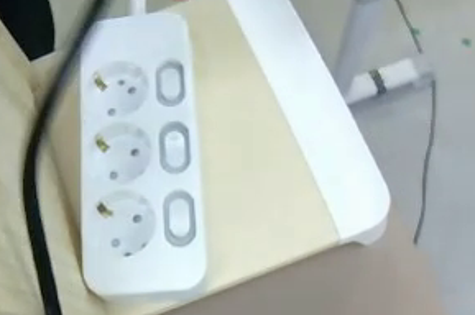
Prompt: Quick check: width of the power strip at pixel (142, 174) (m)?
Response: ~0.071 m.

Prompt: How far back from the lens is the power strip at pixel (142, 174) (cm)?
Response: ~33.9 cm.

